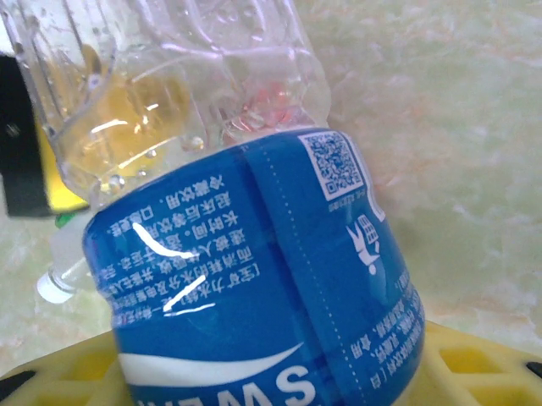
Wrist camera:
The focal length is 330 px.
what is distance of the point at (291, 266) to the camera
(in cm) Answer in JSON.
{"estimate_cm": 5.3}
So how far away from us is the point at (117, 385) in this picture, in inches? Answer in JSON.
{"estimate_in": 2.4}
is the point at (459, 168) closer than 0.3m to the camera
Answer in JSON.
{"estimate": true}
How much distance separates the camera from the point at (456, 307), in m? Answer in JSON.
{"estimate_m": 0.205}
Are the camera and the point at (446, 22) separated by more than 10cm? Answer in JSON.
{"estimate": true}
